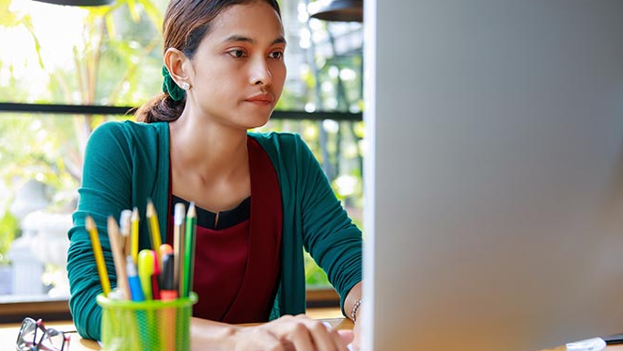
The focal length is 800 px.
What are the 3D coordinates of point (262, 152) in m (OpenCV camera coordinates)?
(-0.10, -0.05, 1.66)

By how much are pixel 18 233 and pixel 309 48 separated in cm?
141

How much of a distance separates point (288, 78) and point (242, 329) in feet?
7.98

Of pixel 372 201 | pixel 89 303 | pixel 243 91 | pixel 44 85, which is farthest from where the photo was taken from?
pixel 44 85

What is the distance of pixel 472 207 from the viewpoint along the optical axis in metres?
0.67

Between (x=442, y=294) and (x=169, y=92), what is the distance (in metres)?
1.12

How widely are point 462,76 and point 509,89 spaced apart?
5cm

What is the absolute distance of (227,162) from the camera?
160 centimetres

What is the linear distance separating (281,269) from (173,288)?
82 centimetres

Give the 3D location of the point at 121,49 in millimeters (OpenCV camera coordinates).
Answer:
(-747, -496, 3109)

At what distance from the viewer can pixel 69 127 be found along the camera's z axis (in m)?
3.07

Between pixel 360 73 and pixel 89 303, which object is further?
pixel 360 73

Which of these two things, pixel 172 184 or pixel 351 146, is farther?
pixel 351 146

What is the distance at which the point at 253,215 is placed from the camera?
61.3 inches

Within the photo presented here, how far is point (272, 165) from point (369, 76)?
103cm

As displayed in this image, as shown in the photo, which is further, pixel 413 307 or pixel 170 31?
pixel 170 31

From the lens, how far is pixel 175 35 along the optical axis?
5.29 ft

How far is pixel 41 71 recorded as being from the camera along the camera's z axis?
117 inches

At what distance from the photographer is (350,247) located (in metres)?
1.54

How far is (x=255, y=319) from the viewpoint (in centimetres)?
159

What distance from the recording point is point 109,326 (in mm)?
801

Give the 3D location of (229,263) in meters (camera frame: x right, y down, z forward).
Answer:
(-0.16, 0.17, 1.53)

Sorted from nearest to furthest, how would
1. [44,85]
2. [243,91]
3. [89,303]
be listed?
1. [89,303]
2. [243,91]
3. [44,85]
